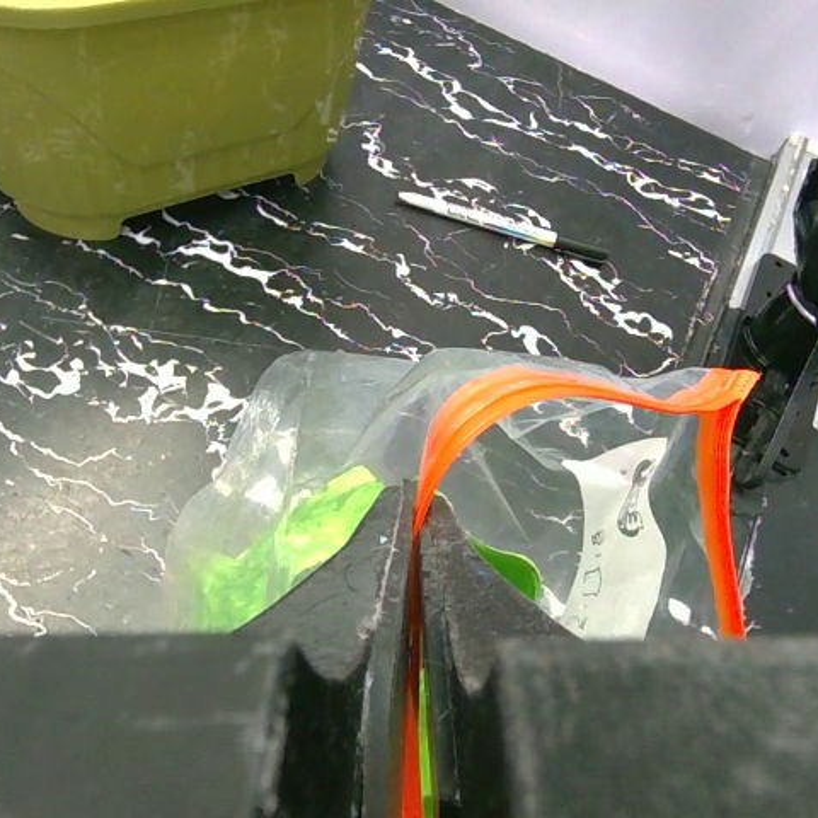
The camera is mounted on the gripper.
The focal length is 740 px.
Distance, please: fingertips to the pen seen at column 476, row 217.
It's 43.4 centimeters.
